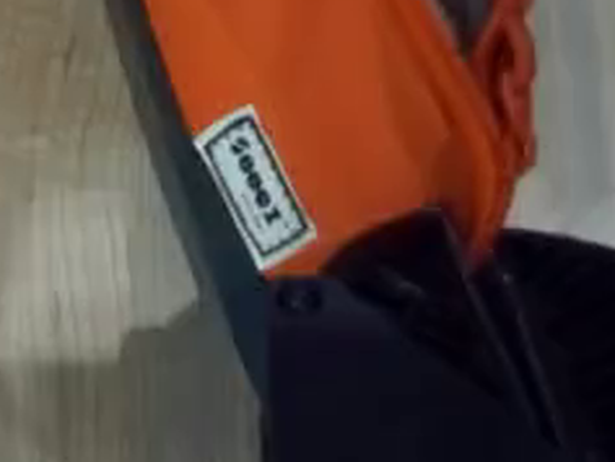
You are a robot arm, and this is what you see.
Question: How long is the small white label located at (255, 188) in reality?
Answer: ~1.4 inches

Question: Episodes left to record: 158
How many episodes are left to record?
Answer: 158 episodes

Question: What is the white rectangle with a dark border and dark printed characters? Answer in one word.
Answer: Label

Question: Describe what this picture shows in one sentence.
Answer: A blurry close-up shows an orange part with a white printed label next to black parts, over a pale surface that looks like wood.

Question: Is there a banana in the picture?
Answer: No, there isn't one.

